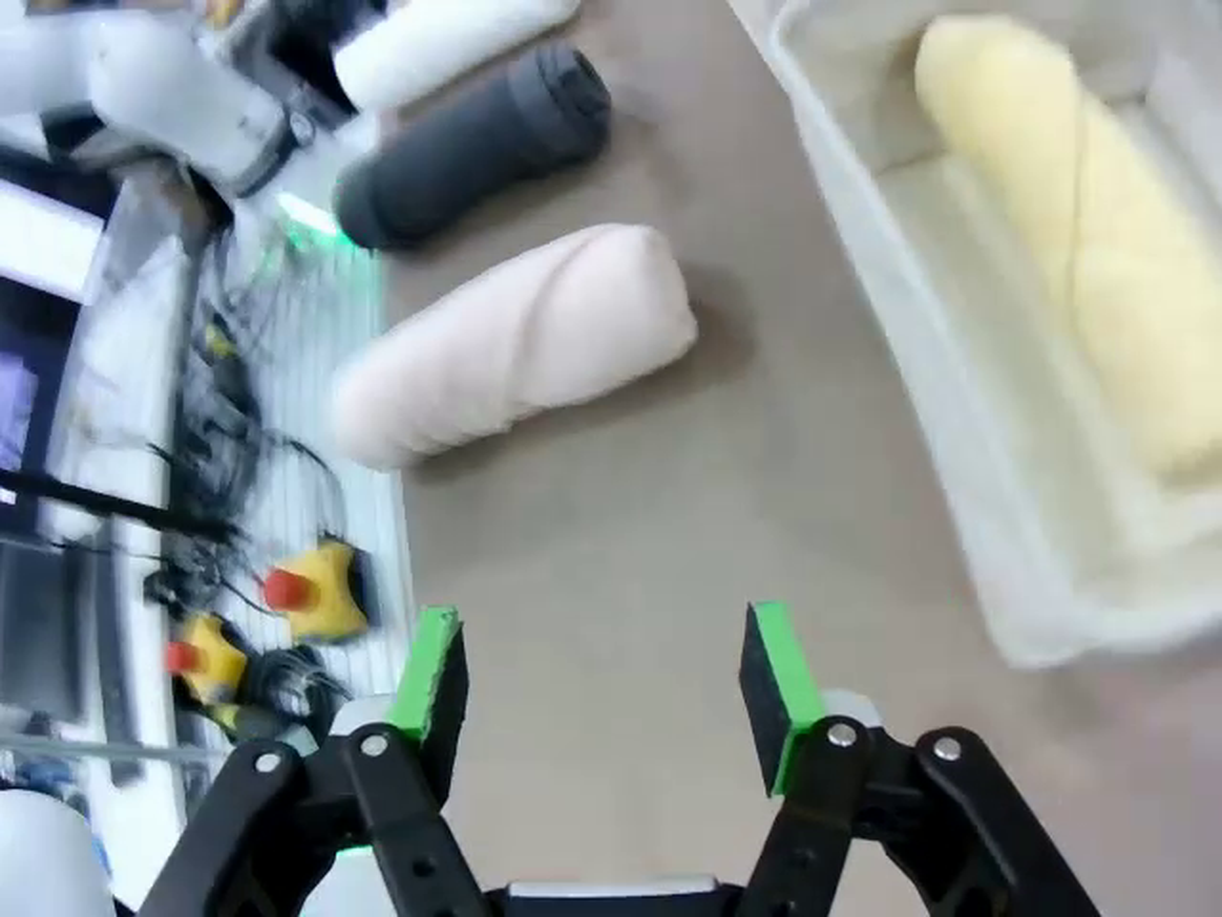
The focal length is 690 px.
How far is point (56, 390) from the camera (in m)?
0.83
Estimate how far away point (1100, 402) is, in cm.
25.7
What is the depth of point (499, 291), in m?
0.34
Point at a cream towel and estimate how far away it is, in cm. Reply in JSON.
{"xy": [587, 314], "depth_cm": 32.1}
